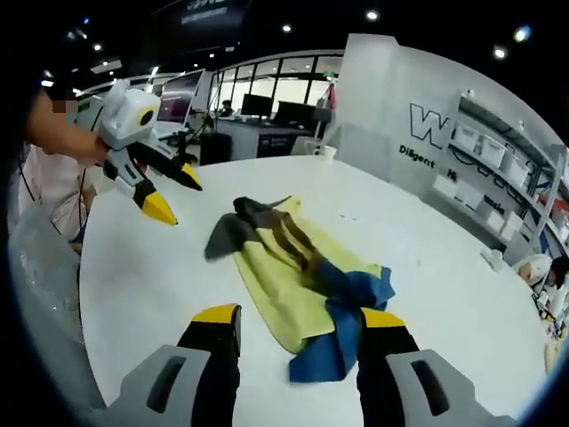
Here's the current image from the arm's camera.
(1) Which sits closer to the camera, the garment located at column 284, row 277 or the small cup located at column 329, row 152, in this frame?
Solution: The garment.
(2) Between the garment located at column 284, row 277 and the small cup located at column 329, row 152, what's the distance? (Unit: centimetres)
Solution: 80.5 cm.
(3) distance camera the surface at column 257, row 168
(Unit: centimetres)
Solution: 66.0 cm.
